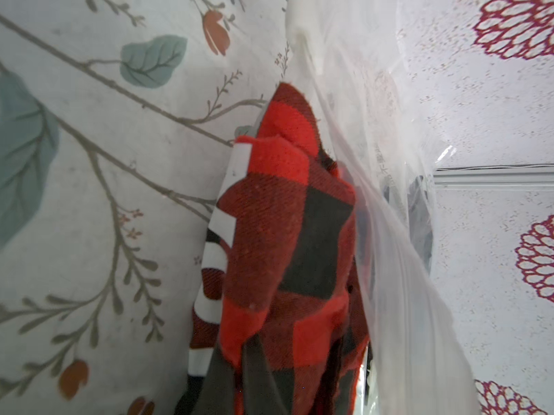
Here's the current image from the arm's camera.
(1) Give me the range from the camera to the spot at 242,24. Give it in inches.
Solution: approx. 4.3 in
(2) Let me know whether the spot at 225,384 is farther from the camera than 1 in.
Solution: yes
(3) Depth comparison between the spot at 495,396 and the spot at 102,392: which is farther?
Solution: the spot at 495,396
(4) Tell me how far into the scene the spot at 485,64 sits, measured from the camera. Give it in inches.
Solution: approx. 14.5 in
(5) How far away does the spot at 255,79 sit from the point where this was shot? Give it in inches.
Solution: approx. 4.6 in
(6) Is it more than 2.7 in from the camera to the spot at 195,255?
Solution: yes
